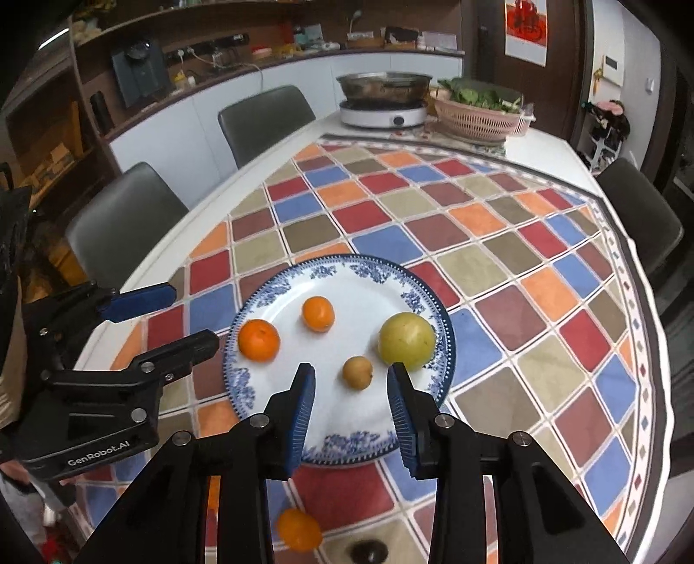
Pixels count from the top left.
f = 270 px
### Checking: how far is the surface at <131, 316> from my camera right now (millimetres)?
approximately 134 mm

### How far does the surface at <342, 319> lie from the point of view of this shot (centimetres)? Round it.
approximately 26 cm

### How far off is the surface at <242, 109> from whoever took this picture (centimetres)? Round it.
approximately 64 cm

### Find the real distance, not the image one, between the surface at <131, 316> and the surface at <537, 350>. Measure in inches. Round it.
approximately 14 in

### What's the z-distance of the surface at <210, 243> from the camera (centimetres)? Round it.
approximately 37 cm

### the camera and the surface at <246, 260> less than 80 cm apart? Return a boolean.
true

